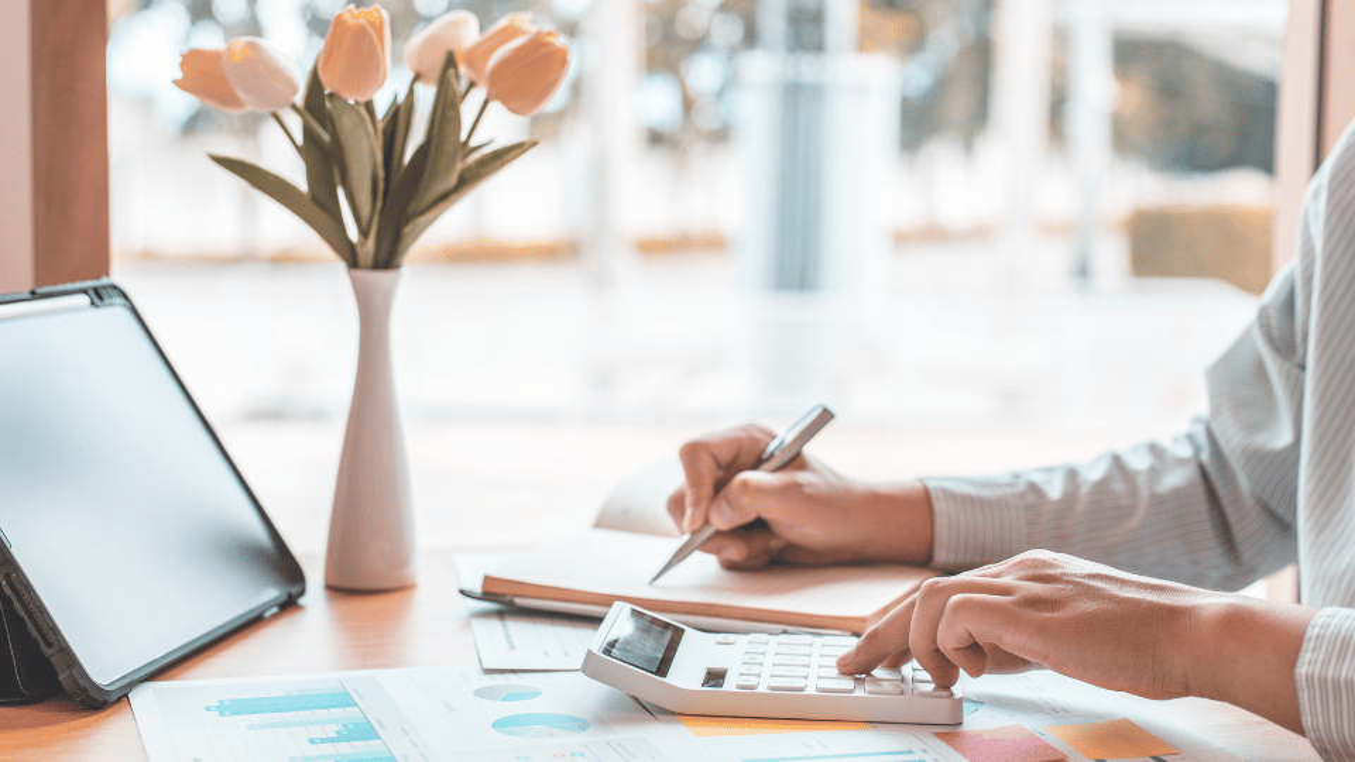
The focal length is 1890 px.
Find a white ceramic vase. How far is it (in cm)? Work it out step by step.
Position in the image: (373, 459)
Opposite edges: (370, 589), (376, 270)
Size in the image = sqrt((376 - 370)^2 + (589 - 270)^2) = 319 px
Physical size ≈ 15.9 cm
Distance = focal length * physical size / size in the image = 1890 * 15.9 / 319 = 94.2 cm
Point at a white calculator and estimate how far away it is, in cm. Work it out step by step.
Position in the image: (755, 675)
Opposite edges: (589, 649), (961, 706)
Size in the image = sqrt((961 - 589)^2 + (706 - 649)^2) = 376 px
Physical size ≈ 15.5 cm
Distance = focal length * physical size / size in the image = 1890 * 15.5 / 376 = 77.9 cm
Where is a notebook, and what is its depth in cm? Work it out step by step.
Position in the image: (697, 576)
Opposite edges: (490, 567), (905, 597)
Size in the image = sqrt((905 - 490)^2 + (597 - 567)^2) = 416 px
Physical size ≈ 20.1 cm
Distance = focal length * physical size / size in the image = 1890 * 20.1 / 416 = 91.3 cm
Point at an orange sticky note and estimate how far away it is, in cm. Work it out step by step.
Position in the image: (758, 726)
Opposite edges: (678, 718), (870, 727)
Size in the image = sqrt((870 - 678)^2 + (727 - 718)^2) = 192 px
Physical size ≈ 7.7 cm
Distance = focal length * physical size / size in the image = 1890 * 7.7 / 192 = 75.8 cm
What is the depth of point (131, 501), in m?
0.837
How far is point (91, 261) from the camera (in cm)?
103.5
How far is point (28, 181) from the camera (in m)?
0.993
